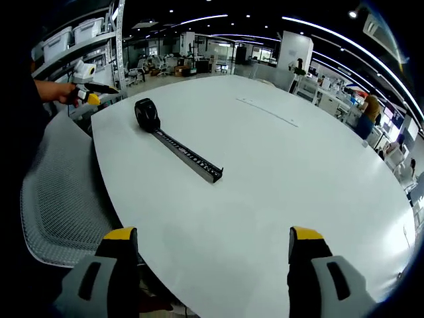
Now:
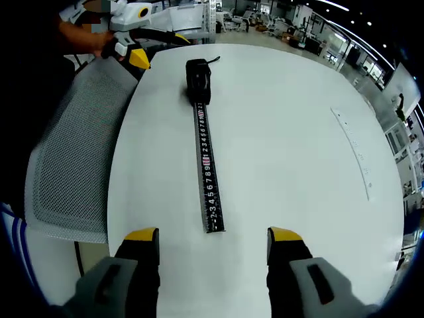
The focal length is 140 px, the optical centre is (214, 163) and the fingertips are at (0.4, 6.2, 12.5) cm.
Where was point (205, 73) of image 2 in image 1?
[153, 105]
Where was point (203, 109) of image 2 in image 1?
[160, 131]
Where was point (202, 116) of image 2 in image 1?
[163, 135]
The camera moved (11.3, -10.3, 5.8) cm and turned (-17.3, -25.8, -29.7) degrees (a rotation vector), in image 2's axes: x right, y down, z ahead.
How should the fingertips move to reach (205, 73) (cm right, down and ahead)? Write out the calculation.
Match in image 1: (153, 105)
Lens distortion: large, but it has little effect on this depth
With the camera's turn undone = (153, 105) rotated by (17.3, 25.8, 29.7) degrees = (266, 41)
Disparity in x = 266 − 205 = 61 px
Pixels from centre = 266 − 214 = 52 px
Depth = (focal length × move right − pixels from centre × move ahead) / disparity = (140 × 11.3 − 52 × 5.8) / 61 = (1582 − 301.6) / 61 = 1280.4 / 61 = 21.0 cm
Right of the camera ≈ -1.5 cm
Down from the camera ≈ -15.8 cm
From the fingertips = (right, down, depth) − fingertips = (-1.5, -15.8, 21.0) − (0.4, 6.2, 12.5) = (-1.9, -22.0, 8.5) cm
Is that point where the fingertips would close? no
